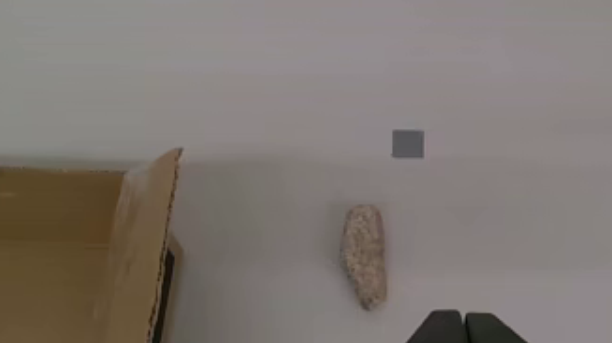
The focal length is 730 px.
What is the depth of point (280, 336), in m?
0.491
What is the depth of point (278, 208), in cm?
53.8
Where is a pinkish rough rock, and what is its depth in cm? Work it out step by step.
Location: (361, 252)
Edge pixels: (360, 207), (365, 308)
Apparent size = sqrt((365 - 360)^2 + (308 - 207)^2) = 101 px
Actual size ≈ 6.9 cm
Distance from the camera = focal length * actual size / apparent size = 730 * 6.9 / 101 = 49.9 cm
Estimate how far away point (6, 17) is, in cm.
63.0
